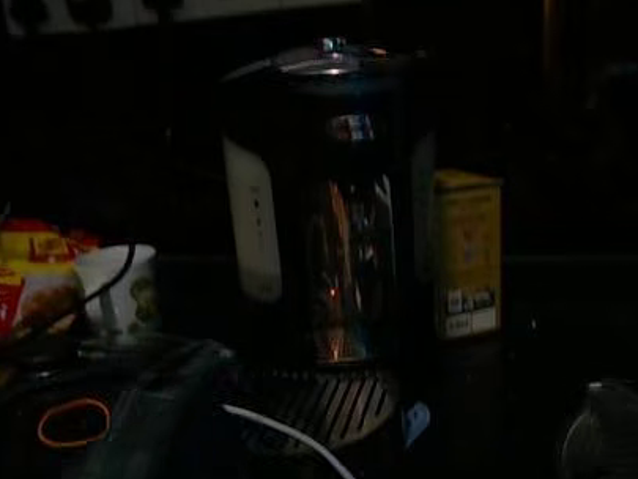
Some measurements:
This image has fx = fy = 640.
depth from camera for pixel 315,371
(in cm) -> 45.2 centimeters
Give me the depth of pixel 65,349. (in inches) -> 20.5 inches
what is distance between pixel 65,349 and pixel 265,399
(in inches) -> 7.4 inches
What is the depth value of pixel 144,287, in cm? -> 58.2 centimeters
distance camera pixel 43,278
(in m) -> 0.576 meters
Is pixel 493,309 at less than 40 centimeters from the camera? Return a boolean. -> False
